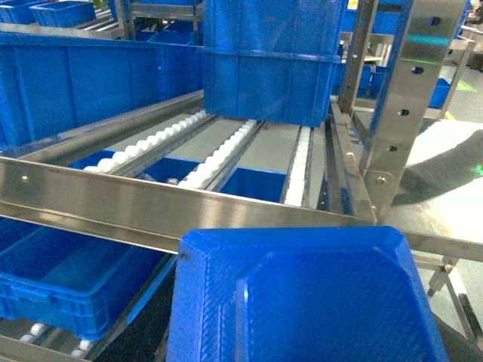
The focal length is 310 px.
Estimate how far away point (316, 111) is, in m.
0.749
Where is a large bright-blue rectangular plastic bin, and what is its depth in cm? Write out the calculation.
Location: (270, 71)
Endpoints: (204, 63), (336, 63)
Size in pixels = 336 - 204 = 132 px
Physical size ≈ 32.2 cm
Distance from the camera = focal length * physical size / size in pixels = 310 * 32.2 / 132 = 75.6 cm
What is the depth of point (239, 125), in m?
0.733
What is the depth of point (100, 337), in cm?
75.8
